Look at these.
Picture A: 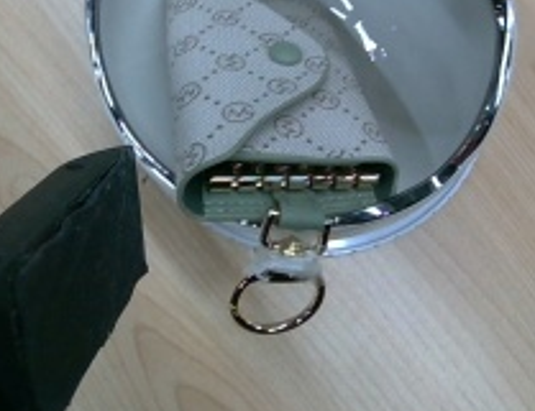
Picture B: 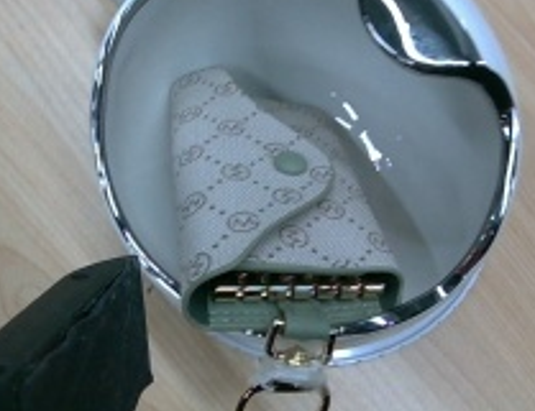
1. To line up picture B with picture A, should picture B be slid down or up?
up
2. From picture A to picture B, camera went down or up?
up
